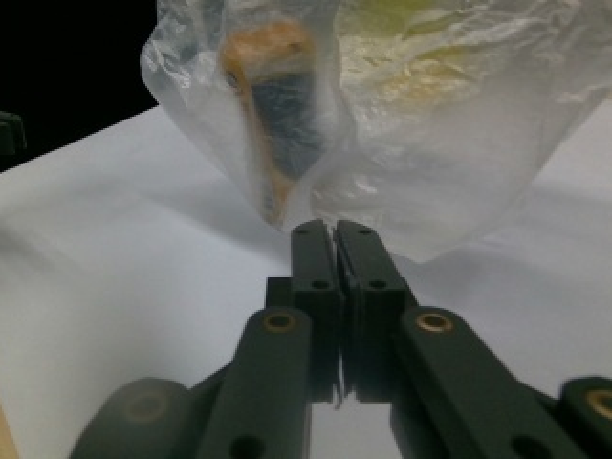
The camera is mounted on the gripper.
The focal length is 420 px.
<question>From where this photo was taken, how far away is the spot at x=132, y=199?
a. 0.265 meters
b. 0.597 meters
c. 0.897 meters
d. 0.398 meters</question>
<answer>d.</answer>
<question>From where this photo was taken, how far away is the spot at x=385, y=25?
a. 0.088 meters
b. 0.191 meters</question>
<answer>b.</answer>
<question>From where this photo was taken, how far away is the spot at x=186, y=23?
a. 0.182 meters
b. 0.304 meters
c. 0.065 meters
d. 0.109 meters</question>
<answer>b.</answer>
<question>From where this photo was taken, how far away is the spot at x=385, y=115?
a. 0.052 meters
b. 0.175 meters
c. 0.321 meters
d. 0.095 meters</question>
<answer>b.</answer>
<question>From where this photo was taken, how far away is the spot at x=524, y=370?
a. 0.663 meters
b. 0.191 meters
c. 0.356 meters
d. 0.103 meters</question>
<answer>b.</answer>
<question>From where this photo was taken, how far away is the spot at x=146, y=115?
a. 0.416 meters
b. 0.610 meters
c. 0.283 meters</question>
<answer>b.</answer>
